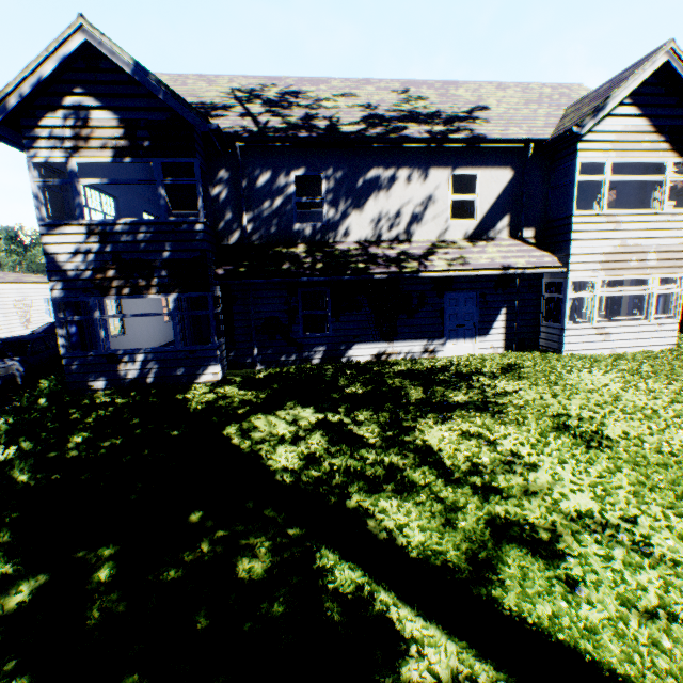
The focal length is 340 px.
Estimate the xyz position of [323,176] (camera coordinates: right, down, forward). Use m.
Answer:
(-0.54, -5.07, 10.51)

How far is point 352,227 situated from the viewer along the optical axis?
1087 cm

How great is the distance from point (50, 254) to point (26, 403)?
3.97 meters

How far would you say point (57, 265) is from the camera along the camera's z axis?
905 cm

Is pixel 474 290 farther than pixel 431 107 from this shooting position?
No

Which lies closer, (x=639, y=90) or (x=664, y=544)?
(x=664, y=544)

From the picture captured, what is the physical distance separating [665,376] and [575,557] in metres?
8.17

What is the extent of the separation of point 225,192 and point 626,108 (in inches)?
478

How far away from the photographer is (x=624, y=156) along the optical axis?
10.3m

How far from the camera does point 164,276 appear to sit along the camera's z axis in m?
9.41

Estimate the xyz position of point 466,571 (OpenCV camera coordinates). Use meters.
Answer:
(1.41, 2.59, 3.84)

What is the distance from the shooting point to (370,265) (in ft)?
33.2

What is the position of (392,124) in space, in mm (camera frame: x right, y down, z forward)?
(1643, -7040, 11070)

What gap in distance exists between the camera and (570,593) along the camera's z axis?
12.0 ft

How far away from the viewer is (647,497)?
196 inches

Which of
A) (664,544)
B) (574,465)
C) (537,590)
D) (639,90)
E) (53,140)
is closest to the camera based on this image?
(537,590)

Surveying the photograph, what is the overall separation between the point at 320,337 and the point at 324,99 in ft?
29.1

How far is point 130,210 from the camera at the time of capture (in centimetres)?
1448

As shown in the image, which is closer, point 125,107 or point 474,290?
point 125,107

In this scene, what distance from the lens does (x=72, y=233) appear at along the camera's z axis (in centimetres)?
898

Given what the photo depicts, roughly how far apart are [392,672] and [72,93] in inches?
502

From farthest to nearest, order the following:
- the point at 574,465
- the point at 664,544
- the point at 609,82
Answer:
the point at 609,82 → the point at 574,465 → the point at 664,544

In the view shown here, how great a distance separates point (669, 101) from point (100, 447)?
1738 centimetres
